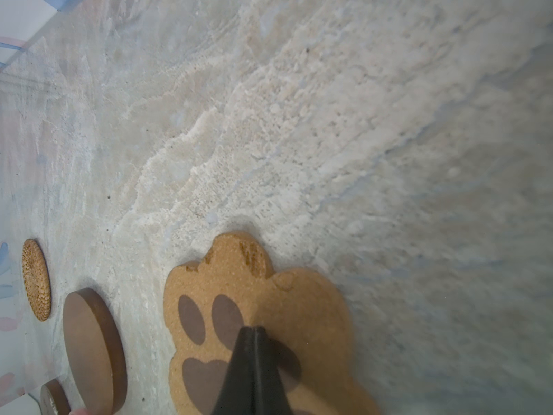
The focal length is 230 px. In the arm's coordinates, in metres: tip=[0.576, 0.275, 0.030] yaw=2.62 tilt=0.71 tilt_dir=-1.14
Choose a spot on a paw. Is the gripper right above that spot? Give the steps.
Paw: pixel (227, 293)
Spot straight below the gripper: (264, 326)
Error right in the picture: about -0.016 m
Error up in the picture: about 0.013 m
Picture right, in the arm's axes = (cos(yaw), sin(yaw)) = (cos(2.62), sin(2.62)) = (-0.867, 0.498)
Picture up, in the arm's axes = (-sin(yaw), cos(yaw)) = (-0.498, -0.867)
Move = error right * picture right + error up * picture up = -0.016 * (-0.867, 0.498) + 0.013 * (-0.498, -0.867) = (0.007, -0.019) m
New position = tip + move = (0.576, 0.275) + (0.007, -0.019) = (0.583, 0.256) m
Distance to move = sqrt(0.007^2 + (-0.019)^2) = 0.02025 m
Lined up (within 0.02 m)? 0.02025 >= 0.02, so no
